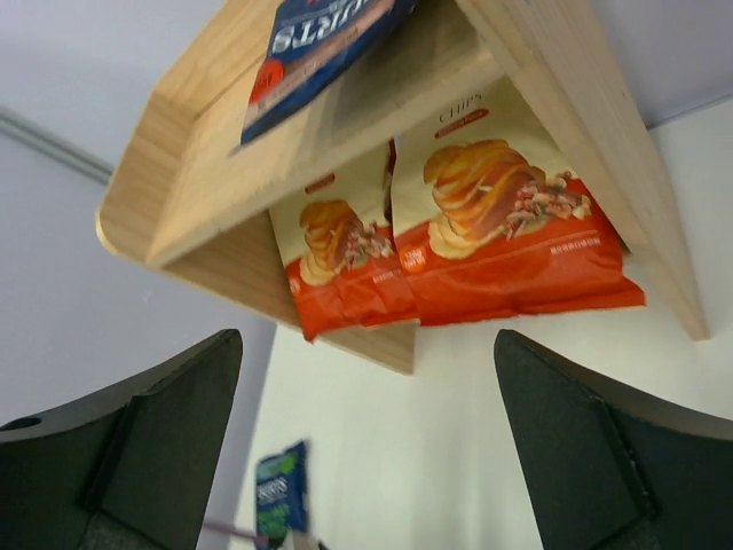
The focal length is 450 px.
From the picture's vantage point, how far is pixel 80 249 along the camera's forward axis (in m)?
0.792

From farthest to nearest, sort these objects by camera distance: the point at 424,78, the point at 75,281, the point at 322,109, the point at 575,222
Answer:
the point at 75,281 → the point at 575,222 → the point at 322,109 → the point at 424,78

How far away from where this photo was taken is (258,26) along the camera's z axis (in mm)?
400

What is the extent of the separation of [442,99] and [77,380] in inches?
31.08

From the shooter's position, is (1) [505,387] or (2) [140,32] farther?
(2) [140,32]

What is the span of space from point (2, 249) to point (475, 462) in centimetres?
78.8

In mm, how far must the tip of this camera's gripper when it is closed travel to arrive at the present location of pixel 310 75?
140

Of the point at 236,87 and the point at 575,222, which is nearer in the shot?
the point at 575,222

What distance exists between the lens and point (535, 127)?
0.344 m

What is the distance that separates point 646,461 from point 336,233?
43.8 centimetres

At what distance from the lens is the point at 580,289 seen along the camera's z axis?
0.316 meters

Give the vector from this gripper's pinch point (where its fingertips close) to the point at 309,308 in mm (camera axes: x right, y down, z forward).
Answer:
(-69, 14, 373)

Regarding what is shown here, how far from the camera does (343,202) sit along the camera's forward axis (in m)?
0.488

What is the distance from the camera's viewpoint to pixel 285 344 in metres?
0.970

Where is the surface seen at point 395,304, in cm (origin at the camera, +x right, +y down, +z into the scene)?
(2.5, 2.4, 45.1)

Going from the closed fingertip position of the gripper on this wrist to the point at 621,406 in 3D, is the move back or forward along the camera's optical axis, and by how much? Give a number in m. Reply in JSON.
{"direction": "back", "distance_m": 0.069}

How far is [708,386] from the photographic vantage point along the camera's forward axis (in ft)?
1.453

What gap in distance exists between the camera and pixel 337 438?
75.7cm

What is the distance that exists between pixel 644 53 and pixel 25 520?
0.647m

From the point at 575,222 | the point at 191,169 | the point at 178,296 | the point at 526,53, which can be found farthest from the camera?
the point at 178,296

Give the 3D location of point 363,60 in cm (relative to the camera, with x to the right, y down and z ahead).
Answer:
(-0.5, -13.5, 27.3)

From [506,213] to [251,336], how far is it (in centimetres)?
78.7

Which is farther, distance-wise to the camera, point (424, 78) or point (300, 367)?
point (300, 367)

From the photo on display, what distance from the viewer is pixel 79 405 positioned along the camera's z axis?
8.5cm

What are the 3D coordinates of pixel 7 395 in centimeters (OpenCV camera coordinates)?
(-55.3, 17.6, 67.4)

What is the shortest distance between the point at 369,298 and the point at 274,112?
10.41 inches

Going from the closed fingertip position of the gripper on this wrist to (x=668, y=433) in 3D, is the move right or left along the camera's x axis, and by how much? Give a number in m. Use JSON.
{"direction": "right", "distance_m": 0.044}
